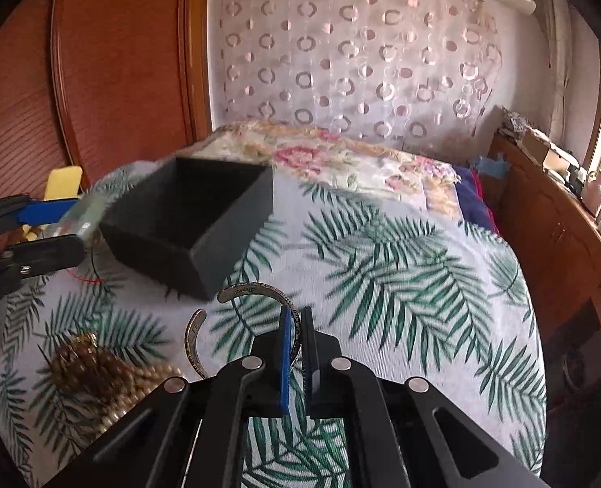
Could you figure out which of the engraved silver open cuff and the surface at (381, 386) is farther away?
the engraved silver open cuff
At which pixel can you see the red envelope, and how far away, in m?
not in frame
